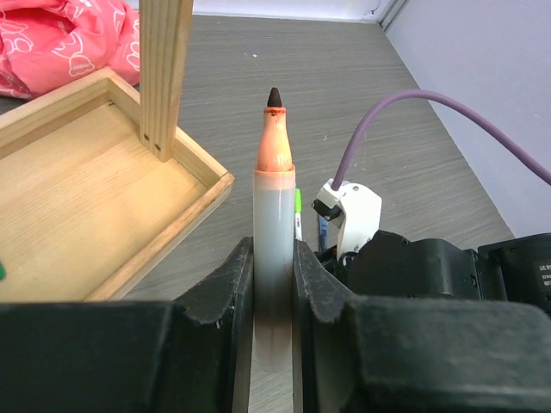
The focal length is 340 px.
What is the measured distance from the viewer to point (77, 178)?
42.0cm

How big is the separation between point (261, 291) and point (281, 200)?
0.108ft

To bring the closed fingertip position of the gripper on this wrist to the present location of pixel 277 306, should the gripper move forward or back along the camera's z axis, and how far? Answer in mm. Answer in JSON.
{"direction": "back", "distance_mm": 31}

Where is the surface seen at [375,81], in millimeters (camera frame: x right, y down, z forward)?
(219, -278, 738)

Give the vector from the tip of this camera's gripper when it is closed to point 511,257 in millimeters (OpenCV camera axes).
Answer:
(163, 17, 79)

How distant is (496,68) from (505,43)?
4.6 cm

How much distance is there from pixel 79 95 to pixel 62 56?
48 mm

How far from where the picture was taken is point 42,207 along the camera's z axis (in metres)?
0.391

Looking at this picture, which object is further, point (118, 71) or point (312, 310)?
point (118, 71)

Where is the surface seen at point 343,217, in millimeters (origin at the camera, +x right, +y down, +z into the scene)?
(61, 8, 309)

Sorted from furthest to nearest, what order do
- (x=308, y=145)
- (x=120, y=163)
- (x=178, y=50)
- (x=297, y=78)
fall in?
(x=297, y=78) → (x=308, y=145) → (x=120, y=163) → (x=178, y=50)

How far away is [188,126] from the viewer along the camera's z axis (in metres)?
0.518

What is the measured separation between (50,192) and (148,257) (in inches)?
6.14

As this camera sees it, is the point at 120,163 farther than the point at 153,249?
Yes

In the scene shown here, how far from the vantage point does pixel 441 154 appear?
70.5 centimetres

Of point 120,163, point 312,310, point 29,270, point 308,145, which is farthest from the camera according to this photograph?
point 308,145

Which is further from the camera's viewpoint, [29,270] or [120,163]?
[120,163]

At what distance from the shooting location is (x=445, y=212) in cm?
63.2

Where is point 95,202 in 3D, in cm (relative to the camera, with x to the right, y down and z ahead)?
(-22.2, -0.7, 41.5)

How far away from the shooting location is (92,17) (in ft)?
1.354

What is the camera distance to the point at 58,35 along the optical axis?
0.430 meters

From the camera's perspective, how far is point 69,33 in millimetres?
442

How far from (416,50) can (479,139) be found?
276mm

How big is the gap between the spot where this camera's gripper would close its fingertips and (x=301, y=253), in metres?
0.029

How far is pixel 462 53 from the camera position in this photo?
73.4cm

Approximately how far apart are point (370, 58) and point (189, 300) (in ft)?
2.683

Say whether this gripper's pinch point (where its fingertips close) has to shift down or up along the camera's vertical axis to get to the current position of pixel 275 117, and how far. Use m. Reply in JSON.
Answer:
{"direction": "up", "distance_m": 0.046}
